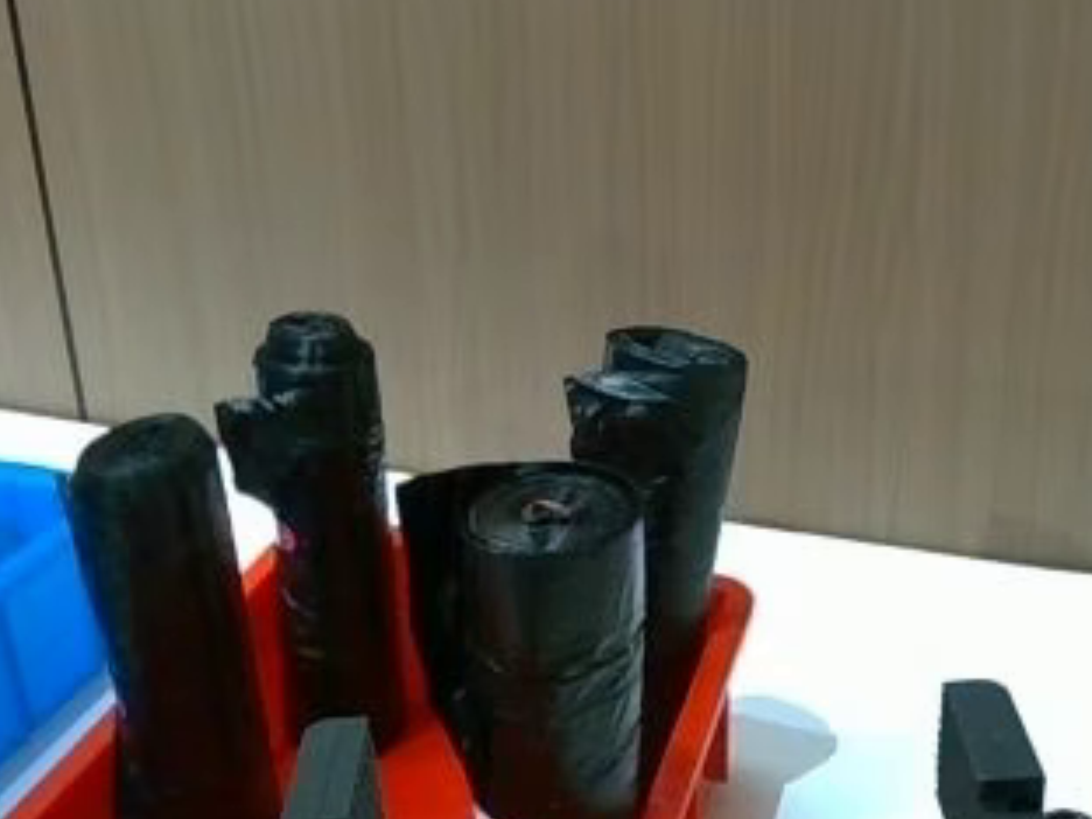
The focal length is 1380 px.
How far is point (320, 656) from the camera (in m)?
0.48
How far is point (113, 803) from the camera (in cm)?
39.7
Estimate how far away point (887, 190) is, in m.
0.58
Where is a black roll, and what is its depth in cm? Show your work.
Pixel: (148, 509)
Edges: (110, 661), (245, 641)
Apparent size = √((245 − 110)² + (661 − 641)²) = 136 px
Real size ≈ 3.6 cm
Depth = focal length × real size ÷ apparent size = 1380 × 3.6 ÷ 136 = 36.5 cm
